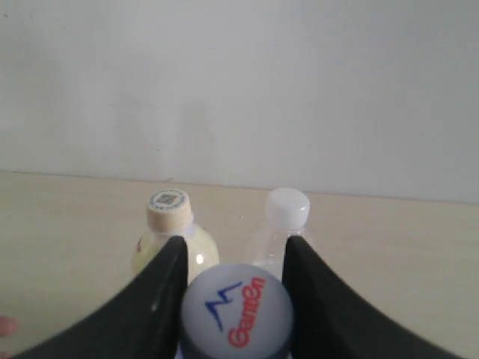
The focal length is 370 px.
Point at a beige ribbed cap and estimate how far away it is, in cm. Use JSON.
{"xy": [168, 209], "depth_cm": 24.0}
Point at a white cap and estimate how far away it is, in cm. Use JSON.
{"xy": [287, 203], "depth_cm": 26.3}
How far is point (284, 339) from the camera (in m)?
0.094
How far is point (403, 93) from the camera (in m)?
0.525
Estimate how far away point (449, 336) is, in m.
0.399
